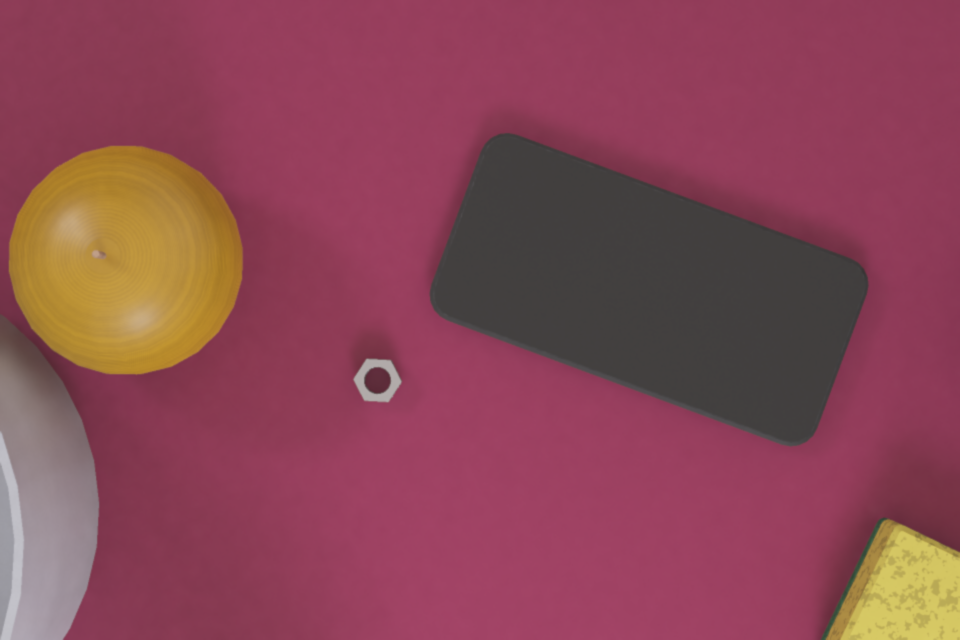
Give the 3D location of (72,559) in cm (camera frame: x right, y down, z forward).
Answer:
(-14.9, 8.8, 60.1)

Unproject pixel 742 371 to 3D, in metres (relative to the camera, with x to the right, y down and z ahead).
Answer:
(0.101, 0.020, 0.634)

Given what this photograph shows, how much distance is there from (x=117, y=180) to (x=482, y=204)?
5.58 inches

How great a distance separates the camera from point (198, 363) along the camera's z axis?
2.111 feet

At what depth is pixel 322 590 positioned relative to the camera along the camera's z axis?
2.108 feet

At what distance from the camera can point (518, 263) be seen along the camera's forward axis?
25.00 inches

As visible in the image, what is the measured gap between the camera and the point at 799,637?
0.642 meters

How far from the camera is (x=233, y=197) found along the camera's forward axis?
64.4cm

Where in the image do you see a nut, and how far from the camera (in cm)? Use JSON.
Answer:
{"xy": [369, 393], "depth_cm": 63.5}

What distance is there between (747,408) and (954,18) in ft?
0.570

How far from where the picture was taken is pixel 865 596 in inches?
24.18

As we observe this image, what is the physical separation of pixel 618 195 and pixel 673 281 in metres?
0.040

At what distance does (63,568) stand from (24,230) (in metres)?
0.121

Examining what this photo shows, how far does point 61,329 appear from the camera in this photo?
0.577m

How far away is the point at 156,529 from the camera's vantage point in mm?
643
